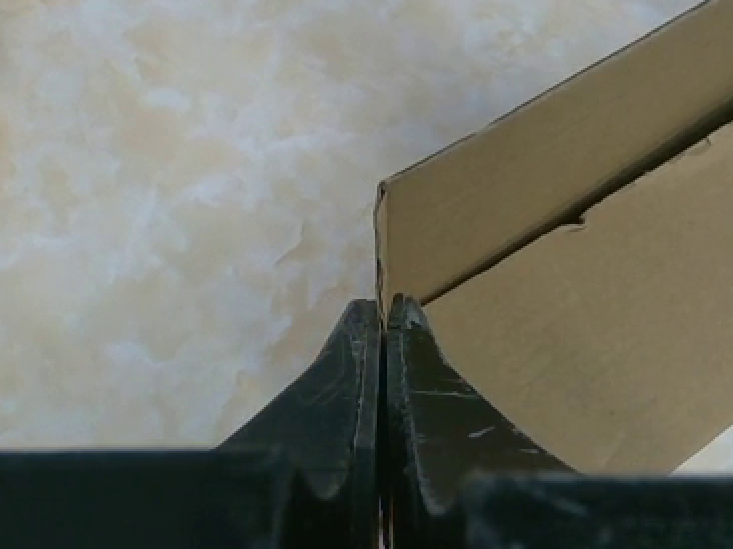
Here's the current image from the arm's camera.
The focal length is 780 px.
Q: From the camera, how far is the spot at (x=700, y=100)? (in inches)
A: 7.7in
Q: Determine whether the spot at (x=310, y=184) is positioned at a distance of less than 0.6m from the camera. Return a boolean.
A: True
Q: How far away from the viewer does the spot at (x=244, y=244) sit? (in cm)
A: 37.8cm
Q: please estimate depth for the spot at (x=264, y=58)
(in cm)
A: 41.8cm
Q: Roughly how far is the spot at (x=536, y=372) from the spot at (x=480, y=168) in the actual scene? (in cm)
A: 5.4cm
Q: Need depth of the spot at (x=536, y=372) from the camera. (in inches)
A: 7.0in
